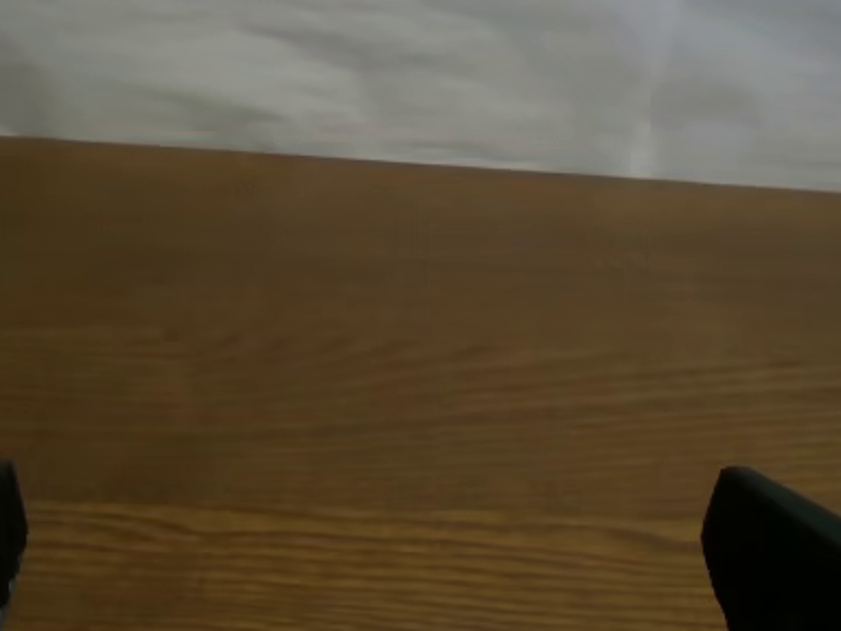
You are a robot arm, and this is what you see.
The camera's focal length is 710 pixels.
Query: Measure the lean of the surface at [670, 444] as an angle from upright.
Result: 90°
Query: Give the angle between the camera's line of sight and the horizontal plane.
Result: 35°
